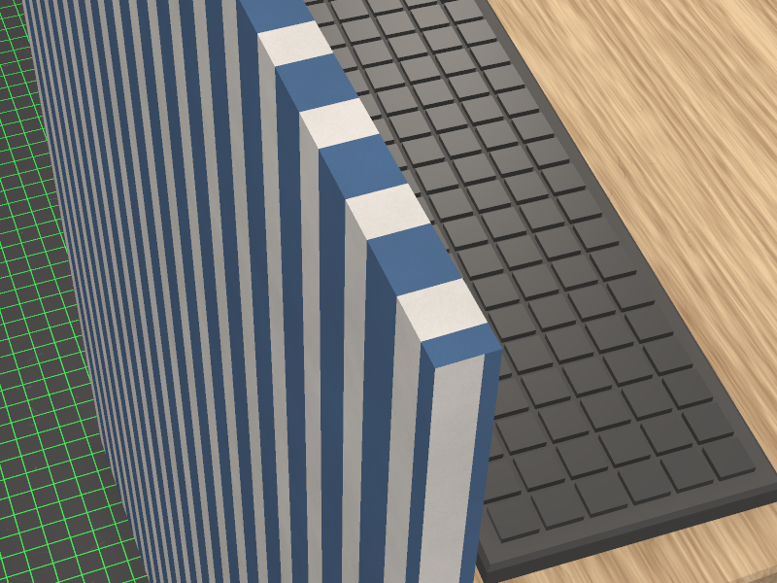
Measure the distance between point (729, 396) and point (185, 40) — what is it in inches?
10.68

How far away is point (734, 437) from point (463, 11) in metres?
0.293

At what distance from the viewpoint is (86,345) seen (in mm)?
1497

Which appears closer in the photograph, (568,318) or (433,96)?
(568,318)

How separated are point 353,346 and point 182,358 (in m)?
0.402

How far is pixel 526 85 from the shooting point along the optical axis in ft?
2.636

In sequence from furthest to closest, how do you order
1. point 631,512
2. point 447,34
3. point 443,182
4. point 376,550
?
point 447,34
point 443,182
point 631,512
point 376,550

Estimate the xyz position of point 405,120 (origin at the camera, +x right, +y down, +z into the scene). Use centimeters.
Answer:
(0.8, -8.3, 77.9)

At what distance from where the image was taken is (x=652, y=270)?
2.369ft

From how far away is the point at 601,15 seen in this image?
865 mm

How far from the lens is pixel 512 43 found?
0.826 meters

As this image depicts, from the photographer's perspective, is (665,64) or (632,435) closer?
(632,435)

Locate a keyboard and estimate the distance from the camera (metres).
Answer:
(553, 295), 0.709 metres

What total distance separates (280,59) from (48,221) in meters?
1.388

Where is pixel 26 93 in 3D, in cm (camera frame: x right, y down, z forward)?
(-45.4, -24.8, 199.9)

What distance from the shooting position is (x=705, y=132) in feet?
2.638

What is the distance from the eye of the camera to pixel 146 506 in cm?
135.4

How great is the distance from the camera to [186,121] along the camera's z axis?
2.251ft
